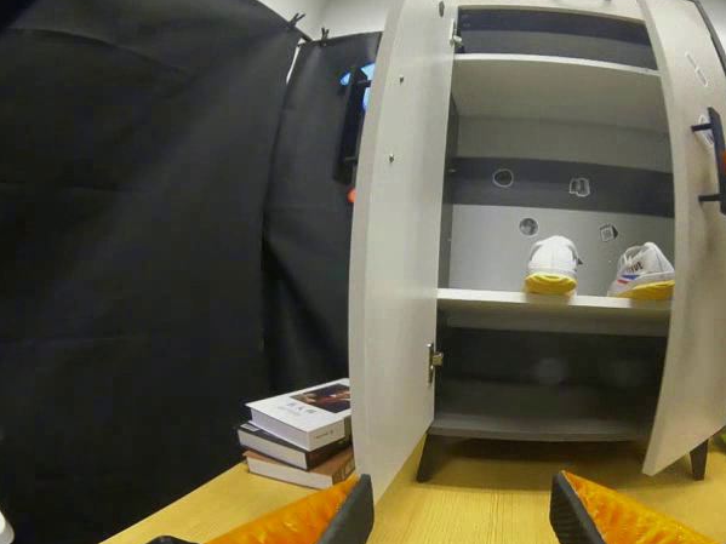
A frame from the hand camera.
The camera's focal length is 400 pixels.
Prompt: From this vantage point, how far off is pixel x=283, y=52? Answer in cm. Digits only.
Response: 108.8

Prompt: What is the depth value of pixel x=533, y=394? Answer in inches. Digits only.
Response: 22.9

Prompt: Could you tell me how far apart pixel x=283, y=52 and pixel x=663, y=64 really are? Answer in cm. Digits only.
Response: 115.8

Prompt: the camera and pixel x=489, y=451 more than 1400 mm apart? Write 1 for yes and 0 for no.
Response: 0

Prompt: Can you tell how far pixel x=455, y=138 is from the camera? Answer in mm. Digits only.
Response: 689

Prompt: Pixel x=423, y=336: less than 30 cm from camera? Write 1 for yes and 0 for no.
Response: 0

